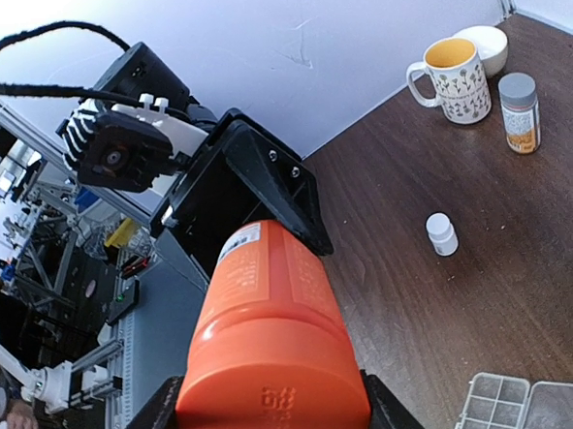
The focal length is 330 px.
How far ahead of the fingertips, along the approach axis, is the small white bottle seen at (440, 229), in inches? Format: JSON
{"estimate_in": 9.8}
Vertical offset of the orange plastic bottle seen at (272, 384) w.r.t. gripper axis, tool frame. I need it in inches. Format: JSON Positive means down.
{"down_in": -1.0}
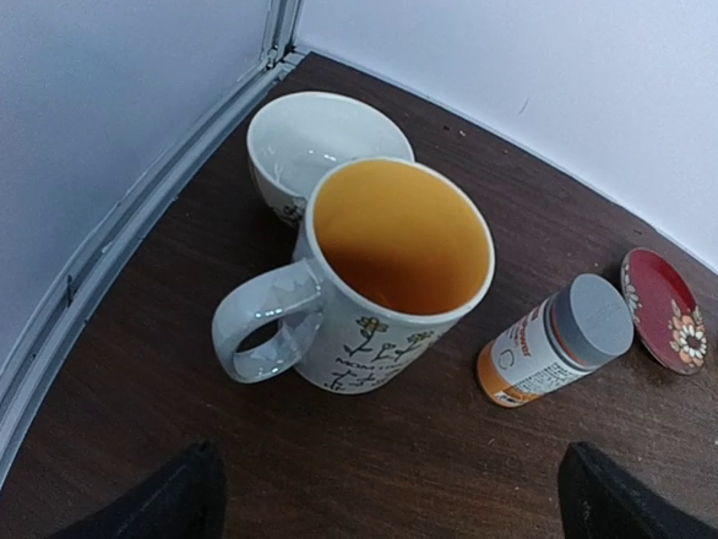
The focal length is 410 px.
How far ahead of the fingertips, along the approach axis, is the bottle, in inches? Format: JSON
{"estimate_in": 4.1}
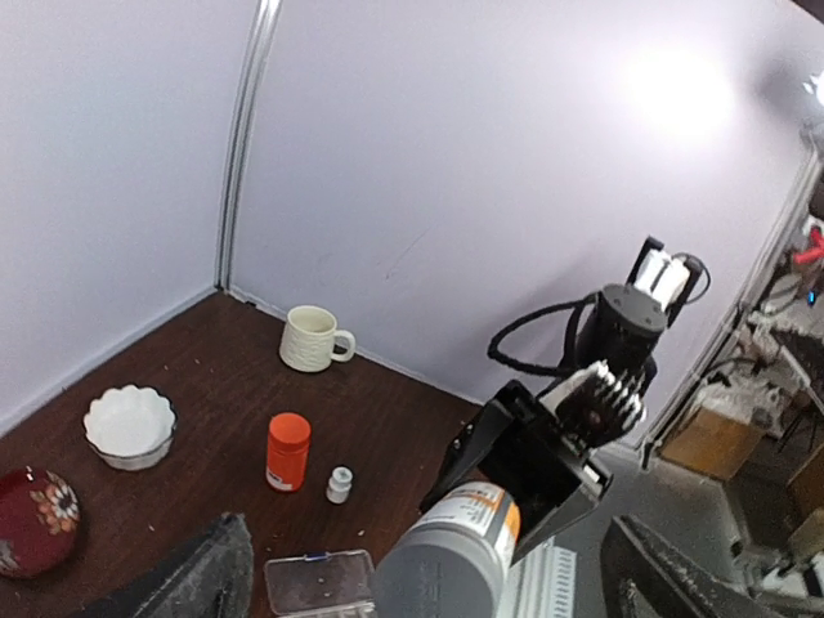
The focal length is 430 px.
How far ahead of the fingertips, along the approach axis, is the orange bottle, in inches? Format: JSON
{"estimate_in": 13.3}
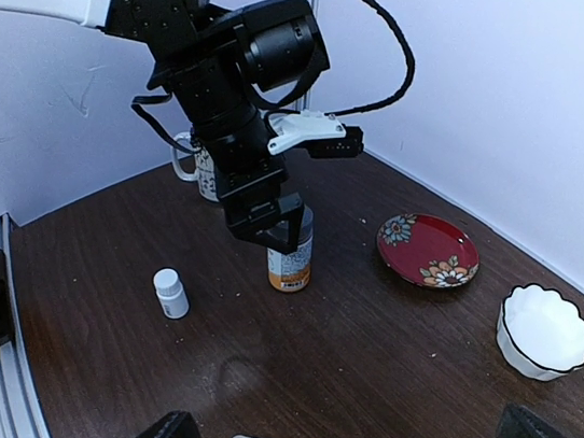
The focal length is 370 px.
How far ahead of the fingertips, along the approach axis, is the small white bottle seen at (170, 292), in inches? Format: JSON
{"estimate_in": 10.2}
